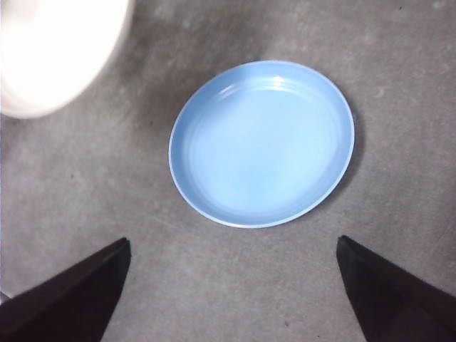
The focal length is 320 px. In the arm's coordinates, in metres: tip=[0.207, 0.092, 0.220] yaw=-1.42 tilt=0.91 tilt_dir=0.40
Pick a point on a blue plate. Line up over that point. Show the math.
Blue plate: at (262, 142)
Going straight down, the gripper lands at: (298, 304)
Gap right in the image ≈ -0.024 m
Gap up in the image ≈ 0.168 m
Image right, in the arm's axes = (cos(yaw), sin(yaw)) = (cos(-1.42), sin(-1.42)) = (0.150, -0.989)
Image up, in the arm's axes = (-sin(yaw), cos(yaw)) = (0.989, 0.150)
Move = gap right * image right + gap up * image up = -0.024 * (0.150, -0.989) + 0.168 * (0.989, 0.150) = (0.163, 0.049) m
Target = tip + move = (0.207, 0.092) + (0.163, 0.049) = (0.370, 0.141) m
Distance to move = sqrt(0.163^2 + 0.049^2) = 0.170 m
Lined up already (within 0.02 m)? 0.170 >= 0.02, so no
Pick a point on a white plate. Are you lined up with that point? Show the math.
White plate: at (58, 49)
Going straight down, the gripper lands at: (298, 304)
Gap right in the image ≈ -0.189 m
Gap up in the image ≈ 0.212 m
Image right, in the arm's axes = (cos(yaw), sin(yaw)) = (cos(-1.42), sin(-1.42)) = (0.150, -0.989)
Image up, in the arm's axes = (-sin(yaw), cos(yaw)) = (0.989, 0.150)
Move = gap right * image right + gap up * image up = -0.189 * (0.150, -0.989) + 0.212 * (0.989, 0.150) = (0.181, 0.219) m
Target = tip + move = (0.207, 0.092) + (0.181, 0.219) = (0.388, 0.311) m
Distance to move = sqrt(0.181^2 + 0.219^2) = 0.284 m
Lined up (within 0.02 m)? 0.284 >= 0.02, so no
